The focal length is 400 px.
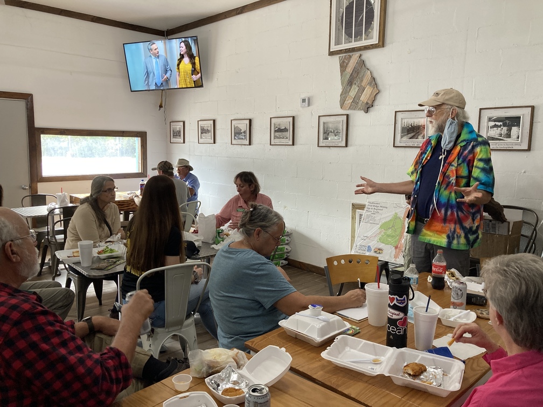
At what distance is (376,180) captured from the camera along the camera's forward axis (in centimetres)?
451

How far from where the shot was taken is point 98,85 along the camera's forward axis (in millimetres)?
6723

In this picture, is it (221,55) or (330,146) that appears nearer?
(330,146)

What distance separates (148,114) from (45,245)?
3.46 metres

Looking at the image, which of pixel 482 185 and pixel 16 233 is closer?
pixel 16 233

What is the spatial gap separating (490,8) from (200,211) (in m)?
5.28

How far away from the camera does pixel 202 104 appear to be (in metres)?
6.84

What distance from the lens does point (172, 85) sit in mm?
6766

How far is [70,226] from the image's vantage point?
11.6 feet

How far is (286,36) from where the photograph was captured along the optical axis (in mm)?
5352

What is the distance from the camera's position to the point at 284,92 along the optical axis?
5426mm

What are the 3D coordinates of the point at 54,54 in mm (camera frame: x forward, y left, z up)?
(6211, 3350, 2295)

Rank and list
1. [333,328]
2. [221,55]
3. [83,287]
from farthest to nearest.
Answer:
[221,55], [83,287], [333,328]

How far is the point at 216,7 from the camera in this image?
241 inches

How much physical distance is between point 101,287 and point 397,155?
3.31 meters

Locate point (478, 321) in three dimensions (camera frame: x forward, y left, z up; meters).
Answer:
(1.83, -0.94, -0.54)

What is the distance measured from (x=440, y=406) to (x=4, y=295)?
131 centimetres

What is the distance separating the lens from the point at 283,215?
222 inches

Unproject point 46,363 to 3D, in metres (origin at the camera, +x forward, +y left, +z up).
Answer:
(1.11, 0.62, -0.44)

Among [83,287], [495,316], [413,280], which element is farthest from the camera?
[83,287]

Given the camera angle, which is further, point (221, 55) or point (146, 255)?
point (221, 55)

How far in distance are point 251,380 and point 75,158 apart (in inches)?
251

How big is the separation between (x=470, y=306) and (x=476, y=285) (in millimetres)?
250
